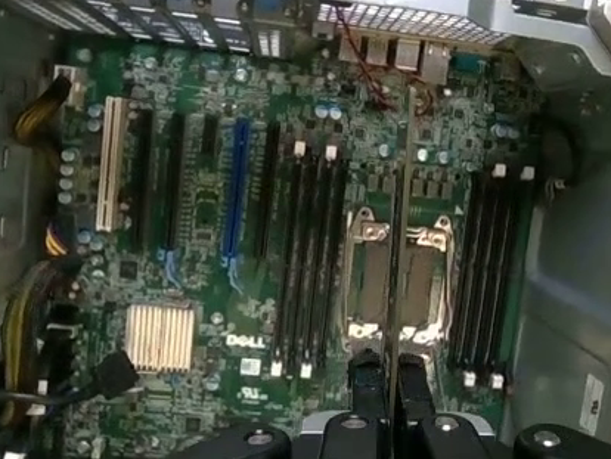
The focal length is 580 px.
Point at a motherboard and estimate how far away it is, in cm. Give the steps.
Pixel: (241, 194)
Edge pixels: (291, 430), (300, 61)
Apparent size = √((300 - 291)² + (430 - 61)²) = 369 px
Actual size ≈ 25.8 cm
Distance from the camera = focal length × actual size / apparent size = 580 × 25.8 / 369 = 40.6 cm
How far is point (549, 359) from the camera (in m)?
0.370
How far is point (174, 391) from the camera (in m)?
0.403
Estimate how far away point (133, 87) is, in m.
0.378
